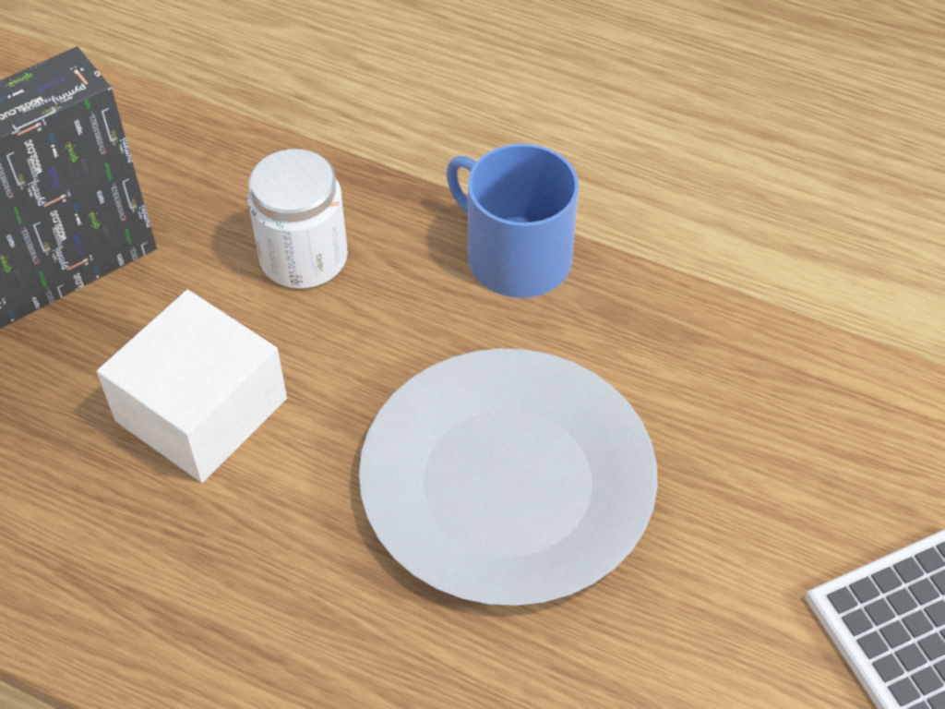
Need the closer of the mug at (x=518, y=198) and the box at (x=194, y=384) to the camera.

box

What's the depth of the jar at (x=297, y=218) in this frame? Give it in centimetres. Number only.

111.8

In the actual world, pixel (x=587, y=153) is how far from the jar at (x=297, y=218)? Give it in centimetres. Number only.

135.9

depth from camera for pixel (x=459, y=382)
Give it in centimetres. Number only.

111.8

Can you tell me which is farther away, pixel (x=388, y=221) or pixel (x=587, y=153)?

pixel (x=587, y=153)

